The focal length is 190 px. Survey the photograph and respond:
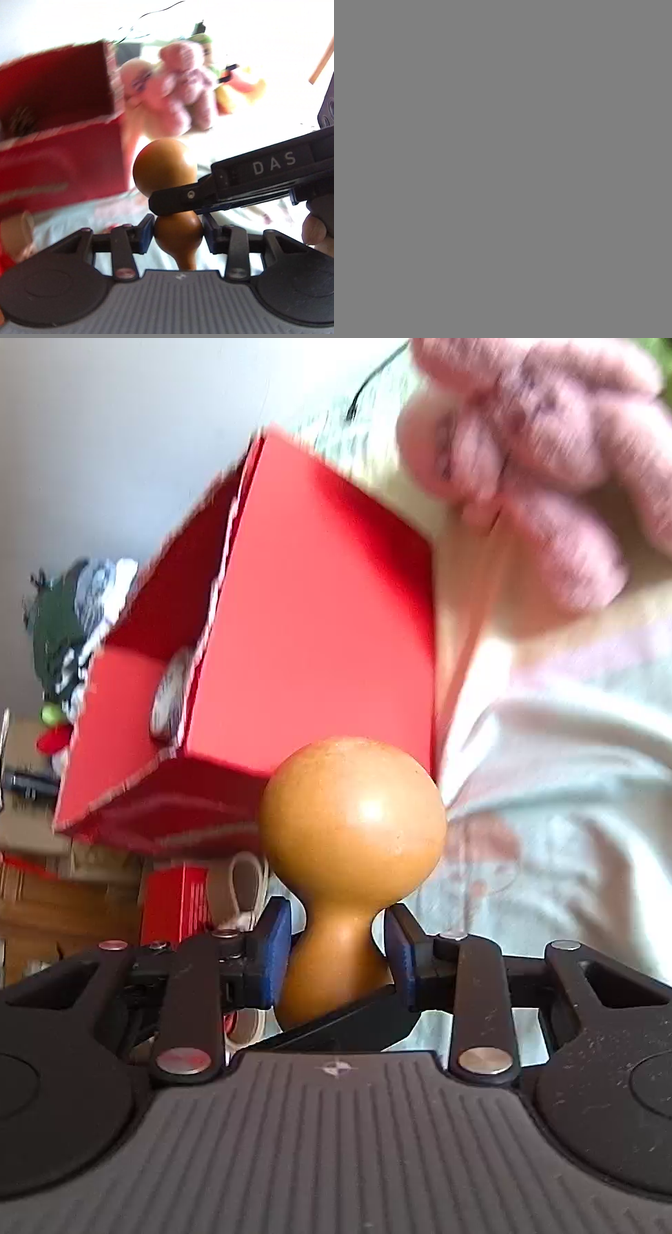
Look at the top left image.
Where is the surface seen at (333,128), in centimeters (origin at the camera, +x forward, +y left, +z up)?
(5.9, -7.3, 1.8)

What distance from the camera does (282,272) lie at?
52 millimetres

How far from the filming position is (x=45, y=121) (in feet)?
0.930

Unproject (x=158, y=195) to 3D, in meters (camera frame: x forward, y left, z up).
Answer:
(0.118, 0.005, -0.018)

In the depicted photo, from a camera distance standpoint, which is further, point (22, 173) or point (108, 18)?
point (108, 18)

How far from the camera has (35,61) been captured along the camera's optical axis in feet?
0.661

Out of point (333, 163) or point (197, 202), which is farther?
point (197, 202)

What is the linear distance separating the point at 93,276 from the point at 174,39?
0.640 m

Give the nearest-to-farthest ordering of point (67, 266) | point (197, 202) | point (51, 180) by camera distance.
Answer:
point (67, 266), point (197, 202), point (51, 180)

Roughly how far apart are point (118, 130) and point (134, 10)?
641 millimetres

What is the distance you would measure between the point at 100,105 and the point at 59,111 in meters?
0.078

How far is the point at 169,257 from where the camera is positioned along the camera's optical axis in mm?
200

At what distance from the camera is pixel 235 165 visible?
0.282 ft

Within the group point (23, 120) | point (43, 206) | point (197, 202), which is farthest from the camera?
point (23, 120)

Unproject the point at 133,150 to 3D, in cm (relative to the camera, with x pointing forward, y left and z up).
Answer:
(27.4, 4.8, 2.5)

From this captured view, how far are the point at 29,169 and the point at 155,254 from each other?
0.157 metres

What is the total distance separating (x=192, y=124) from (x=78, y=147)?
226mm

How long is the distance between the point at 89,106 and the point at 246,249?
32.9 cm

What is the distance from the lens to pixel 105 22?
0.508 metres

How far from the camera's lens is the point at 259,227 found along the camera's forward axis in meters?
0.234

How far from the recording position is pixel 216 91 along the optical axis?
31.7 cm

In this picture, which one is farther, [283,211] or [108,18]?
[108,18]

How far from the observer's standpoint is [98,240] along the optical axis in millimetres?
89
